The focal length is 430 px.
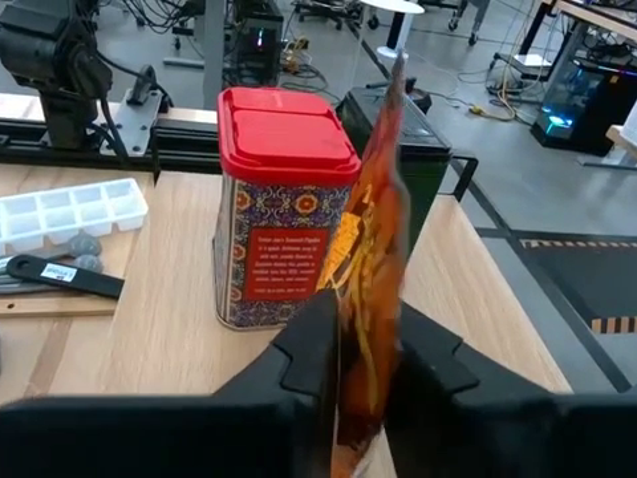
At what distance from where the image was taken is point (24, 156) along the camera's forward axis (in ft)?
1.565

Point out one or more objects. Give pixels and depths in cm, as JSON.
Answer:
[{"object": "pale ice-cube tray", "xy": [32, 214], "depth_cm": 39.1}, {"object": "red-topped tin", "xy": [284, 205], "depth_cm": 14.4}]

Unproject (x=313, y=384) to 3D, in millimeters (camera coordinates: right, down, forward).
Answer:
(-1, 21, 61)

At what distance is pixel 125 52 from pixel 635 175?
3258mm

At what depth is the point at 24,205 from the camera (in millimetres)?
398

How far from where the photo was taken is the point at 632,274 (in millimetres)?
1837

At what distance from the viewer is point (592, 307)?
1.629 m

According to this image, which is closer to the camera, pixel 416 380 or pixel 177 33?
pixel 416 380

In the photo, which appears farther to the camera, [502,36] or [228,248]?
[502,36]

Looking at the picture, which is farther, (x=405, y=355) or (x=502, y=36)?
(x=502, y=36)

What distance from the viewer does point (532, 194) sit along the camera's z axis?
2.235 metres

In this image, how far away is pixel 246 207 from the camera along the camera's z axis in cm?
14.2

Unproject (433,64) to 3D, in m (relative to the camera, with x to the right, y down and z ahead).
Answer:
(0.974, -1.484, 3.667)

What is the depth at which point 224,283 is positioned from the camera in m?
0.168

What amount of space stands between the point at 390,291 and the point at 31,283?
1.220 ft

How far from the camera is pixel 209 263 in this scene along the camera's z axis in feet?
0.682

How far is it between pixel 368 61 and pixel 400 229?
11.882 feet

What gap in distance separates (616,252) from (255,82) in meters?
1.991
